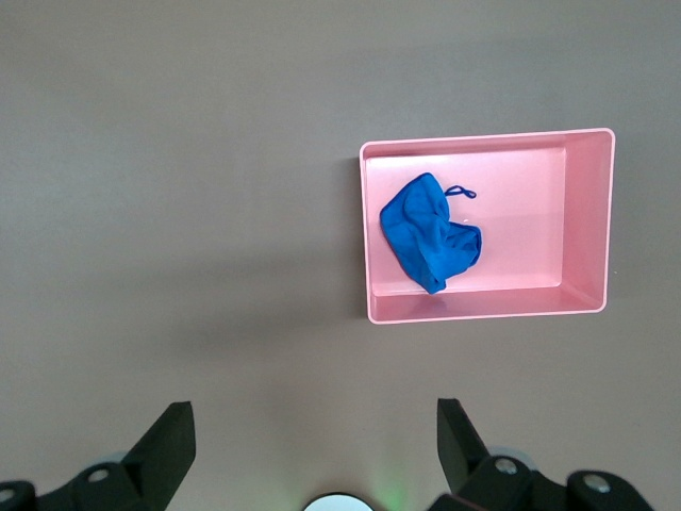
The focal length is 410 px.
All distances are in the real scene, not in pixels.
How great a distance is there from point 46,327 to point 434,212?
657mm

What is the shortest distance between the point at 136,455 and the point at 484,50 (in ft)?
2.106

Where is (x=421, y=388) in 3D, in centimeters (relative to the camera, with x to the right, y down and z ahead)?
(13.1, 21.8, 68.4)

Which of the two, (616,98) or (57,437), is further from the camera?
(57,437)

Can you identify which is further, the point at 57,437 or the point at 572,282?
the point at 57,437

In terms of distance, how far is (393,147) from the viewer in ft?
1.843

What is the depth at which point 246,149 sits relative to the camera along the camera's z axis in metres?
0.618

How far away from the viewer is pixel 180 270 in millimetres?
655

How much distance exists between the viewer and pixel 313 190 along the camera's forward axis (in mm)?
627

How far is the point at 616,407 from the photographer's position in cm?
68.3

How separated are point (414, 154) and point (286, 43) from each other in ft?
0.803

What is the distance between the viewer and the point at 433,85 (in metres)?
0.595

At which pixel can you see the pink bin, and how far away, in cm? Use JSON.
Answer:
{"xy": [490, 310], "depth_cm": 57.6}

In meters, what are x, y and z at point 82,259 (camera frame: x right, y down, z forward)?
(-0.418, 0.003, 0.655)

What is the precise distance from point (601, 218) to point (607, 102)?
0.188 m

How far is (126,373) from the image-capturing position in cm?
69.0

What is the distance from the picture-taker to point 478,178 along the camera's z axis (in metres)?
0.619

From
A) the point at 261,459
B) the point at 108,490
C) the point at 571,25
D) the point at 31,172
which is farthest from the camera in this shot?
the point at 261,459

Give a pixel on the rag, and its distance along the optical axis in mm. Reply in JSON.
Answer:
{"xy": [430, 232], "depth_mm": 584}
